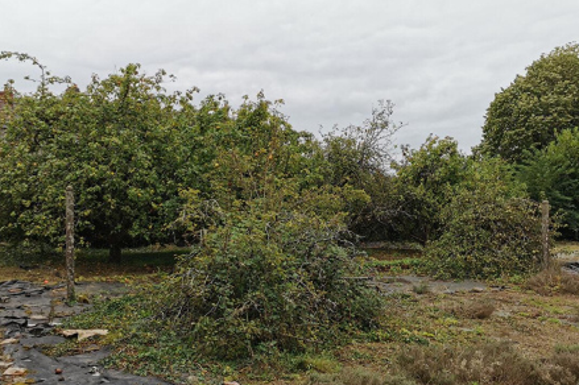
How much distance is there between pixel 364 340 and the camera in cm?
638

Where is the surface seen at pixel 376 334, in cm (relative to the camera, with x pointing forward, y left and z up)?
(657, -97, -159)

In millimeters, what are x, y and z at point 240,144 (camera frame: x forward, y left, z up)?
(12701, 1057, 1031)

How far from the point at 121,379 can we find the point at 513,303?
21.2ft

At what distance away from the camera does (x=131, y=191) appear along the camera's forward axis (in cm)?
1033

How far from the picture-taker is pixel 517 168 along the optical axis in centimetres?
2502

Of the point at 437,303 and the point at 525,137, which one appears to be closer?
the point at 437,303

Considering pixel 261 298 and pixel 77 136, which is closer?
pixel 261 298

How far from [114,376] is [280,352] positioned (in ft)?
5.16

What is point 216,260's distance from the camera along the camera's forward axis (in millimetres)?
5976

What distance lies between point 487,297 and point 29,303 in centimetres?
703

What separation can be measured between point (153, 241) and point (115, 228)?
1.22 metres

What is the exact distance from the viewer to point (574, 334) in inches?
279

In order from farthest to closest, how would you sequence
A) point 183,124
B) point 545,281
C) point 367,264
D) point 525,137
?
point 525,137 > point 183,124 > point 545,281 > point 367,264

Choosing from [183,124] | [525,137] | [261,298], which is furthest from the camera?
[525,137]

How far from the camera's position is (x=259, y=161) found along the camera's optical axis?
1215 centimetres

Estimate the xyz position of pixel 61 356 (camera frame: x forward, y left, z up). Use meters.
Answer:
(5.47, 2.19, -1.58)

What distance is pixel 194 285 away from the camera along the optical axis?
5974 mm

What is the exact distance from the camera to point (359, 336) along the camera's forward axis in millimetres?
6525

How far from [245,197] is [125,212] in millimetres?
2555

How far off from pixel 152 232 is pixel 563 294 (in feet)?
24.2

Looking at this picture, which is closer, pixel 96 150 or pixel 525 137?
pixel 96 150

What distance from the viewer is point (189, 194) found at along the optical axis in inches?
340
